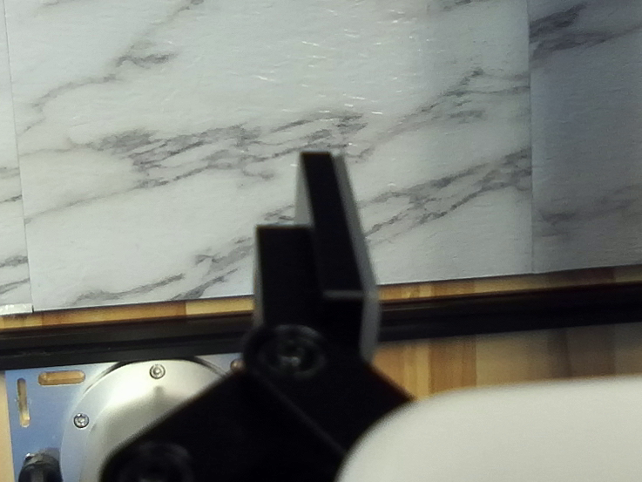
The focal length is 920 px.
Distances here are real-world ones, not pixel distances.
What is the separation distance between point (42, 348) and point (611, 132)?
370 millimetres

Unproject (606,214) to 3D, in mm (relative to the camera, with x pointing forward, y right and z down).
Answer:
(593, 174, -18)

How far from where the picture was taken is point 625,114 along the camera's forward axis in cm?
57.9

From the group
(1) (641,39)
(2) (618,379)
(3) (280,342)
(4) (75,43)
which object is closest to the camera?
(2) (618,379)

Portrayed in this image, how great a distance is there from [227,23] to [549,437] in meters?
0.48

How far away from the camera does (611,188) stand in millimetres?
590

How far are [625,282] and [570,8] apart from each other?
17.6 cm

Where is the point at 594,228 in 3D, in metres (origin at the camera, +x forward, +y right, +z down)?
(0.595, 0.167, -0.009)

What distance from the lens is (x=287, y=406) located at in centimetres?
9.6

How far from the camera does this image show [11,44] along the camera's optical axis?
1.665 ft

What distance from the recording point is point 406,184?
56.7 centimetres

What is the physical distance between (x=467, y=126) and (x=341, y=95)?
3.11 inches

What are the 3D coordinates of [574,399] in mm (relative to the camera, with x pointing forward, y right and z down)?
(79, 20, 13)

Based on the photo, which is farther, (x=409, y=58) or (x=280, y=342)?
(x=409, y=58)

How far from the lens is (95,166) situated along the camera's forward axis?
53.3 cm

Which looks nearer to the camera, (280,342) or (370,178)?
(280,342)

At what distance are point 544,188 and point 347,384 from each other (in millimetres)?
505

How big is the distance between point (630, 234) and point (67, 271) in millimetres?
348

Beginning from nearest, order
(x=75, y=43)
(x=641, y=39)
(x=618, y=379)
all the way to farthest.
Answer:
(x=618, y=379) → (x=75, y=43) → (x=641, y=39)

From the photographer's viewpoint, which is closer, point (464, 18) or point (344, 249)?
point (344, 249)

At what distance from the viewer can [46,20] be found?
0.51 m

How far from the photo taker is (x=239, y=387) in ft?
0.34

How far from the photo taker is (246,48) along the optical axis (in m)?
0.53
